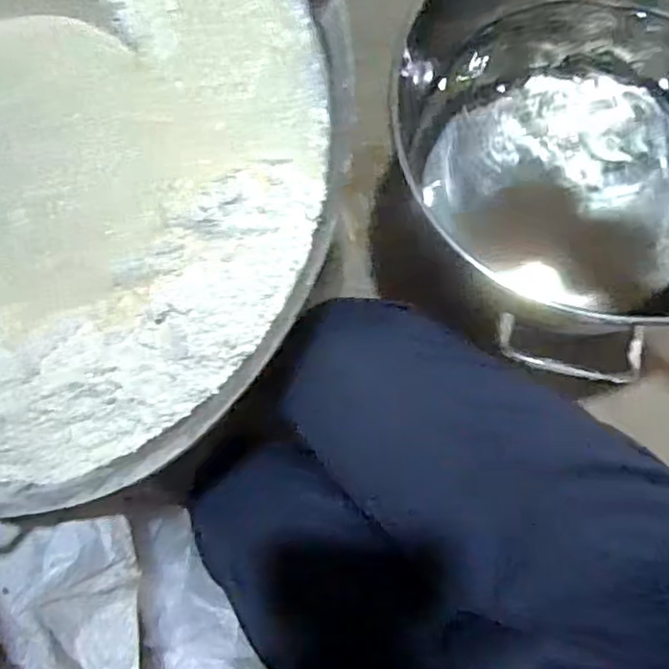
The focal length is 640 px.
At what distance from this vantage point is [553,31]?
72.1 centimetres

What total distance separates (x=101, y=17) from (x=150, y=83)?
60 millimetres

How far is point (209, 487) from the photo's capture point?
597 mm

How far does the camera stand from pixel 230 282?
0.411 meters

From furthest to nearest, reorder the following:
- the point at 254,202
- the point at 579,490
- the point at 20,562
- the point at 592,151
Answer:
the point at 592,151, the point at 20,562, the point at 579,490, the point at 254,202

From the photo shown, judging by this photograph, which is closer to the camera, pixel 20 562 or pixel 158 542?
pixel 20 562

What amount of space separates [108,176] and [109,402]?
0.160m

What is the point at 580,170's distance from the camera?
783 millimetres

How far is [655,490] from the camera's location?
0.451m

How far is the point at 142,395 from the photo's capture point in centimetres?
42.4

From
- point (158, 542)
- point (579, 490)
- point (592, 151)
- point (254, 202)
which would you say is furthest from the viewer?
point (592, 151)

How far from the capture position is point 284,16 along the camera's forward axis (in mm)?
430

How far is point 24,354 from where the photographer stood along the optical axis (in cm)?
41.8

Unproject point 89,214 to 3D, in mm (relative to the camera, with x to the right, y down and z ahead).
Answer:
(-174, -85, 435)

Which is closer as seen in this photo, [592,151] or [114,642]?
[114,642]

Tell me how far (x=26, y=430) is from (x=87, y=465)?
0.157 feet

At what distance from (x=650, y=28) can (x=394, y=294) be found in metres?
0.416

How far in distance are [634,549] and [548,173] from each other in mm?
485

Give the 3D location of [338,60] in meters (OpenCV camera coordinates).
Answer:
(0.001, -0.175, 0.406)

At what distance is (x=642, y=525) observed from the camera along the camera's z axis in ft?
1.459

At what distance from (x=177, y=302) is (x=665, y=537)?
347 mm

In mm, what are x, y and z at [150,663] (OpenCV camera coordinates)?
(-178, 314, 605)

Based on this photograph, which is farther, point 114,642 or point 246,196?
point 114,642
